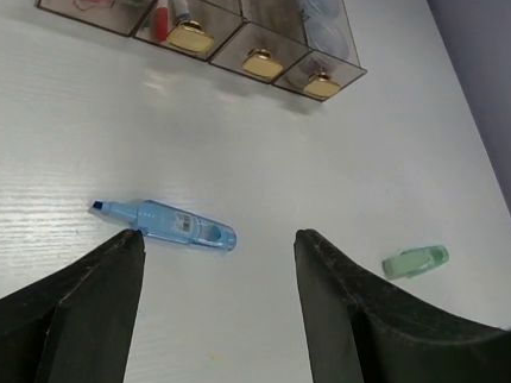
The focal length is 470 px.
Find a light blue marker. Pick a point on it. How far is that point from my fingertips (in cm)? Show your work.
Where the fingertips would meet: pixel (217, 237), depth ≈ 14.9 cm
Light blue marker: pixel (152, 218), depth ≈ 33.9 cm
Forward = object depth - fingertip depth = 33.9 - 14.9 = 19.0 cm
Right of the fingertips ≈ -5.5 cm
Down from the fingertips ≈ 0.7 cm
Total distance = √(forward² + right² + down²) = √(19.0² + (-5.5)² + 0.7²) = 19.8 cm
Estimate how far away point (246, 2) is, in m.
0.519
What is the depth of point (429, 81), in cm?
72.8
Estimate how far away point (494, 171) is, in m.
0.792
